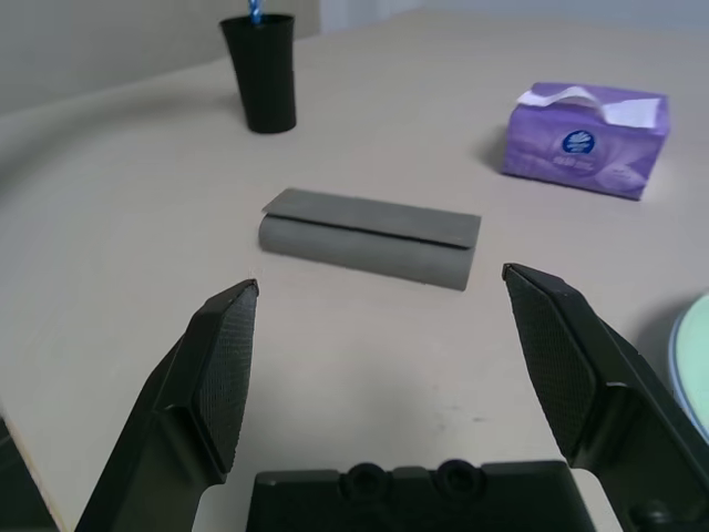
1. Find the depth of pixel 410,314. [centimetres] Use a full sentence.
Pixel 410,314 has a depth from the camera of 28.5cm.
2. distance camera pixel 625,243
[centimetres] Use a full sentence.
The estimated depth of pixel 625,243 from the camera is 33.3cm.
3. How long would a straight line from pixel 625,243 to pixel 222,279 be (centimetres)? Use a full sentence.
The distance of pixel 625,243 from pixel 222,279 is about 30.9cm.
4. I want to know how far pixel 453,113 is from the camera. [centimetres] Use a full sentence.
The range from the camera to pixel 453,113 is 55.1cm.
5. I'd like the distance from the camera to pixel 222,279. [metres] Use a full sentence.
The distance from the camera to pixel 222,279 is 0.325m.
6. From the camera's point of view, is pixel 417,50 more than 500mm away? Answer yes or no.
Yes
